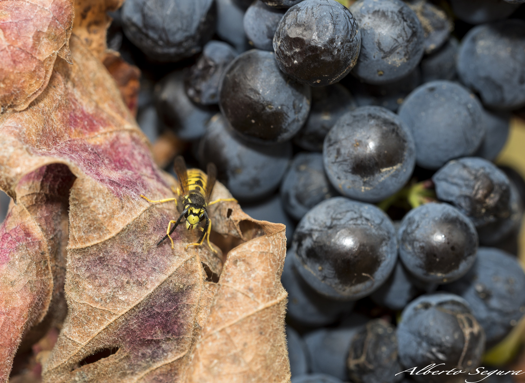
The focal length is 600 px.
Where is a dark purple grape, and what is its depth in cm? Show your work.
Position in the image: (345, 248)
Endpoints: (293, 241), (396, 255)
Size in pixels = sqrt((396 - 293)**2 + (255 - 241)**2) = 104 px
True size ~ 1.5 cm
Distance = focal length * true size / size in pixels = 600 * 1.5 / 104 = 8.7 cm
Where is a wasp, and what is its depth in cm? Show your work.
Position in the image: (191, 200)
Endpoints: (185, 249), (194, 169)
Size in pixels = sqrt((194 - 185)**2 + (249 - 169)**2) = 81 px
True size ~ 1.2 cm
Distance = focal length * true size / size in pixels = 600 * 1.2 / 81 = 8.9 cm
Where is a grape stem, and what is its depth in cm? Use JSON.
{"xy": [411, 195], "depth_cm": 9.6}
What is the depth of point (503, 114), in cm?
10.1
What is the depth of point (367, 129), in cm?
8.5
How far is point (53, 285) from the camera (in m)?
0.08
